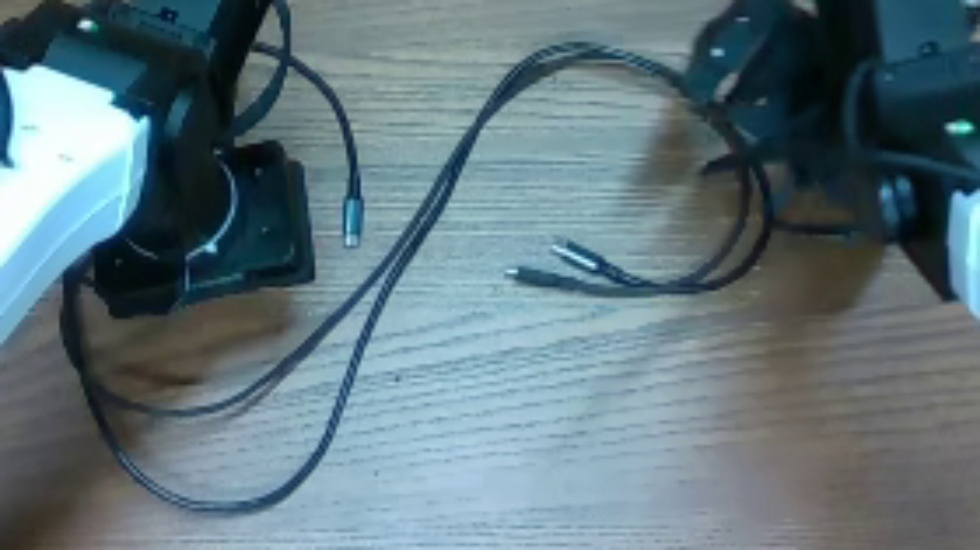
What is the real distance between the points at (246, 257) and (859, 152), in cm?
28.6
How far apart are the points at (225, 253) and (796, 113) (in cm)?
28.5
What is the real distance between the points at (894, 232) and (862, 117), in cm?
8.7
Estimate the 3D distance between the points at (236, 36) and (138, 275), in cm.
13.8
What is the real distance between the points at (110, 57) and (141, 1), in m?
0.083
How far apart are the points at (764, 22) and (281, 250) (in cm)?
27.1
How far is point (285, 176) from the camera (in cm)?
78.0
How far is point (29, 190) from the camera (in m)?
0.540
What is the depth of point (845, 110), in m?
0.727
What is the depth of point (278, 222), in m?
0.770
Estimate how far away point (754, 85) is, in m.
0.795
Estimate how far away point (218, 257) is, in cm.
76.4
